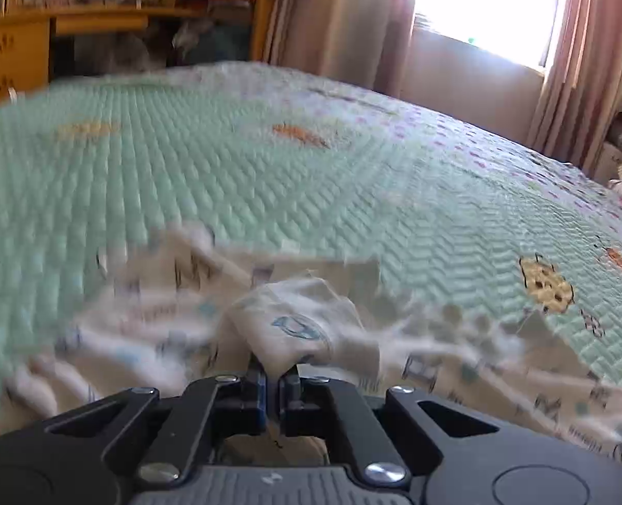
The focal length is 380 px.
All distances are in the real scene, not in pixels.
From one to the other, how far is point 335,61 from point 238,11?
590 mm

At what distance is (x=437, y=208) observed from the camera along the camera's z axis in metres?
0.42

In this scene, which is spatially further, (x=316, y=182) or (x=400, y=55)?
(x=400, y=55)

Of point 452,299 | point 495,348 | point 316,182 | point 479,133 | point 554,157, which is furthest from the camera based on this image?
point 554,157

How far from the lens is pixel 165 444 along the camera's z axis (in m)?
0.06

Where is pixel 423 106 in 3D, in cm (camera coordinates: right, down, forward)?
(63.3, -80.8, 196.6)

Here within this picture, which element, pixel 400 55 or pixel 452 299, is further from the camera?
pixel 400 55

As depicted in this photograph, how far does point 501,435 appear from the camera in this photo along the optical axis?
0.206ft

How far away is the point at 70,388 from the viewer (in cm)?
11.6

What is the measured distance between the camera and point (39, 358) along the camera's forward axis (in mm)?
142

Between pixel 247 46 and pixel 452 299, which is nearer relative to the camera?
pixel 452 299

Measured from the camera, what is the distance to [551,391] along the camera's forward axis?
196 millimetres

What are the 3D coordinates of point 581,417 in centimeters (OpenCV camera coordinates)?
(17.3, 10.0, 18.1)

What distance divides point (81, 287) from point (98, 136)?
0.32 meters

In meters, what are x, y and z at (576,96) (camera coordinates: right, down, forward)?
(1.474, -0.860, 1.611)

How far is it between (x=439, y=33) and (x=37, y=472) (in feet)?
7.55

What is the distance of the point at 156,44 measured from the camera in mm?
1780

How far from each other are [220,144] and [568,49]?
214.5 centimetres

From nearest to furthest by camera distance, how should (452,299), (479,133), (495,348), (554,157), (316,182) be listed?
(495,348), (452,299), (316,182), (479,133), (554,157)

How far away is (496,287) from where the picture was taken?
0.984 ft

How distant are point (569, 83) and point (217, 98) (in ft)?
6.39

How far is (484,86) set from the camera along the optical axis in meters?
1.85

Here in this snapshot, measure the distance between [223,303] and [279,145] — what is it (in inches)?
13.72
